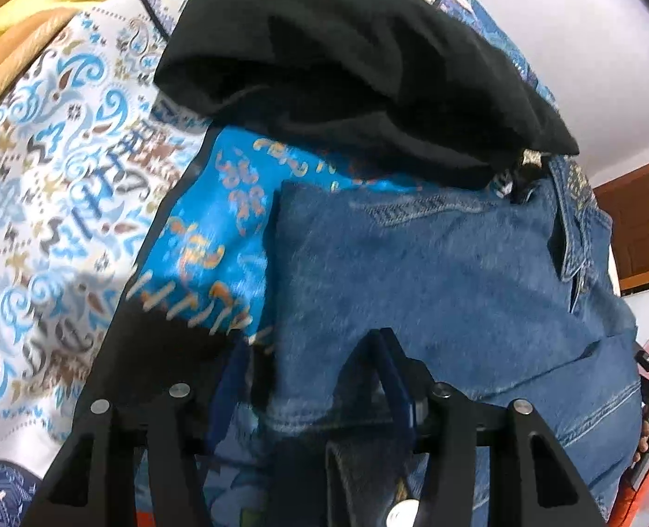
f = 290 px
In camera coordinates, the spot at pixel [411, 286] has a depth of 128 mm.
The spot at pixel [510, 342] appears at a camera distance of 132 mm.
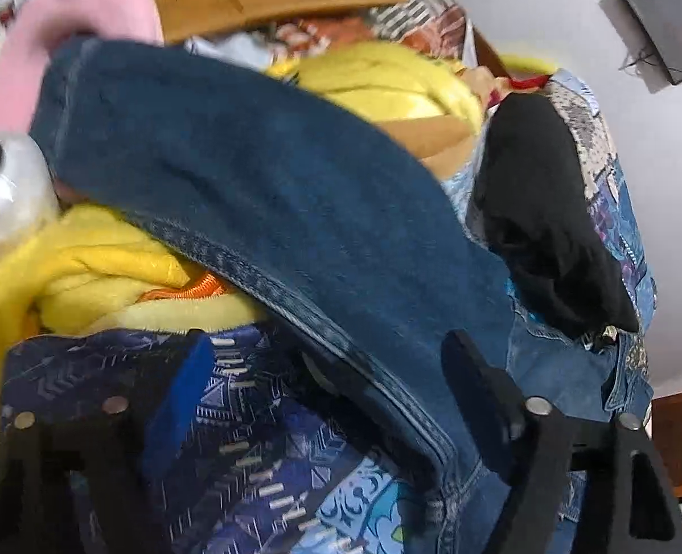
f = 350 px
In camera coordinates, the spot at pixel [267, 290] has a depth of 148 mm.
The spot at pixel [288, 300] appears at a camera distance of 150 mm.
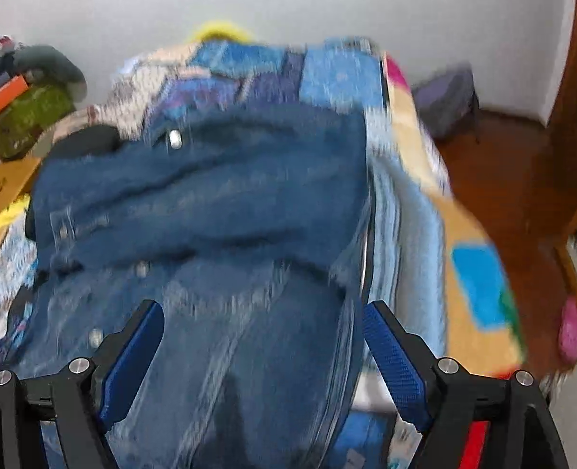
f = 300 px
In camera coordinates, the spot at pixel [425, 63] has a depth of 1292 mm.
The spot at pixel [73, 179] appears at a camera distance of 357 mm.
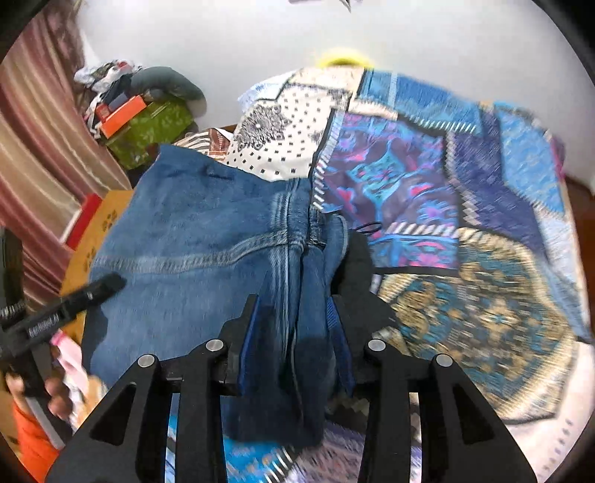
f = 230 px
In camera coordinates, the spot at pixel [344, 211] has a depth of 255 mm.
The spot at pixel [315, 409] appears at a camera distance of 100 mm.
